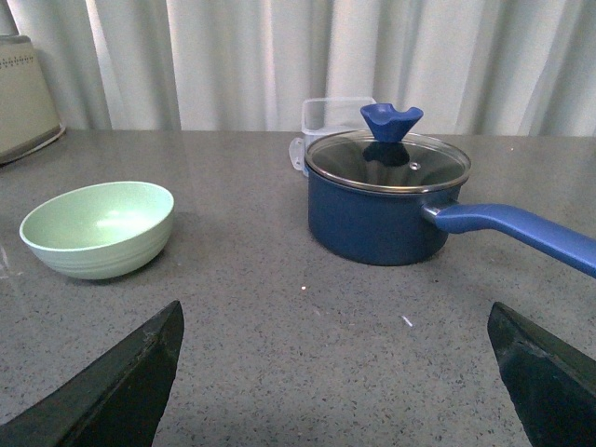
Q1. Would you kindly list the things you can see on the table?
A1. Pale green bowl, blue lidded pot, whitish plastic item, beige rounded container

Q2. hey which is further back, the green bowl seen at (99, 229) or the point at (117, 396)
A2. Seen from the camera, of the green bowl seen at (99, 229) and the point at (117, 396) the further one is the green bowl seen at (99, 229).

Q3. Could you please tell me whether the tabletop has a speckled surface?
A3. Yes, it does.

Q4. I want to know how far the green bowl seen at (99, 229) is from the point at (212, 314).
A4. The distance separating the green bowl seen at (99, 229) and the point at (212, 314) is roughly 18.5 centimeters.

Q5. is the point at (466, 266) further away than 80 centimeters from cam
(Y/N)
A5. N

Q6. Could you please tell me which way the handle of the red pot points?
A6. The pot is blue rather than red, and its long handle points to the right.

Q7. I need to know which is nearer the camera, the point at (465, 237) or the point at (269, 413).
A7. Weighing the point at (465, 237) against the point at (269, 413) for camera distance, the nearer is the point at (269, 413).

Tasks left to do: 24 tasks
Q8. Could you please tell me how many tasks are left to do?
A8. There are 24 tasks left to do.

